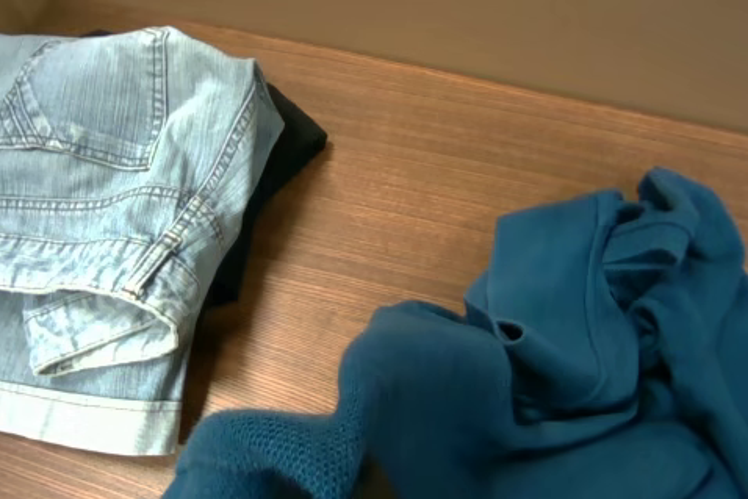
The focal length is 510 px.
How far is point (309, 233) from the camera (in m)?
0.426
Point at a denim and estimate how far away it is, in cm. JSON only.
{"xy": [116, 130], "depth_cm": 36.6}
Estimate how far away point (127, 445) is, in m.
0.324
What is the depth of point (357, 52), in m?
0.526
